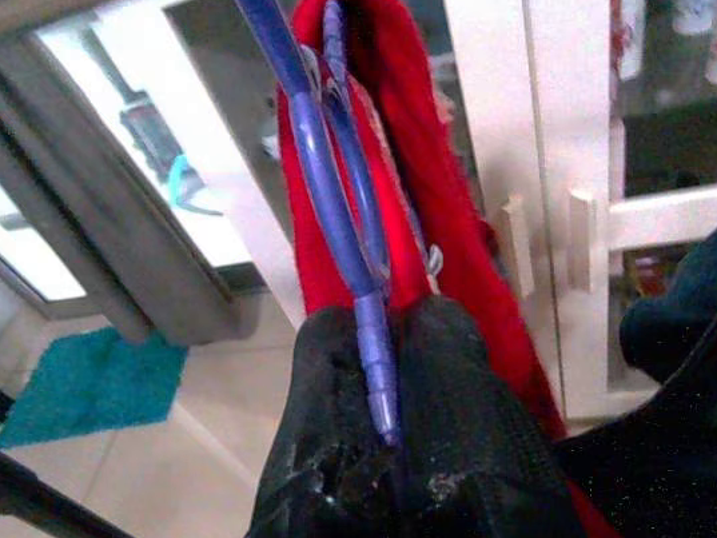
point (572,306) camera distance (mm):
618
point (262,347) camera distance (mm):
1016
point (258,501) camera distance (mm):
61
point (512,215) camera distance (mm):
512
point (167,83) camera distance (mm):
502
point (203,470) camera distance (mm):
876
